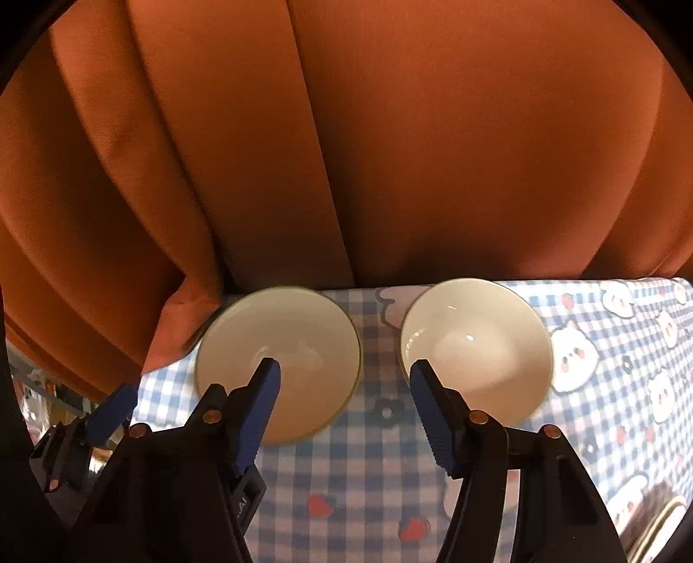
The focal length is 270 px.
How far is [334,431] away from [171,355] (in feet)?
0.617

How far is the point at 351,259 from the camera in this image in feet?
0.846

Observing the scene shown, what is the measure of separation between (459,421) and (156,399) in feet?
0.963

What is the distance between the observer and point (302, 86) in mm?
114

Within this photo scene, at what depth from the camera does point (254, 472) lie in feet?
0.248

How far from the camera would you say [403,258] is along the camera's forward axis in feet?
0.849

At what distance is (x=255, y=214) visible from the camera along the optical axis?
184 millimetres

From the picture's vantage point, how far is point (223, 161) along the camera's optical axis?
0.141m

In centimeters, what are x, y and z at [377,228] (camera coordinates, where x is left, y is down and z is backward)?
(-2.9, -5.9, -22.4)

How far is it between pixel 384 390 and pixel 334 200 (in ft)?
0.541

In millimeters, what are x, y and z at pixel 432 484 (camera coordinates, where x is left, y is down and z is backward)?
(-70, 151, -167)

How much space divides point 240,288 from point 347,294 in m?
0.120

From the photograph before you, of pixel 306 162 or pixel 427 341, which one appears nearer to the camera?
pixel 306 162

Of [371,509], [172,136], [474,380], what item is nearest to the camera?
[172,136]

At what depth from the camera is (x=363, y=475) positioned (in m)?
0.178

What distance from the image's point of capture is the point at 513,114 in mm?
124

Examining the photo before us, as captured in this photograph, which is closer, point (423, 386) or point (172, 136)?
point (423, 386)

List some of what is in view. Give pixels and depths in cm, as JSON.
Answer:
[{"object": "rust-coloured curtain", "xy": [390, 152], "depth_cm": 16.2}]
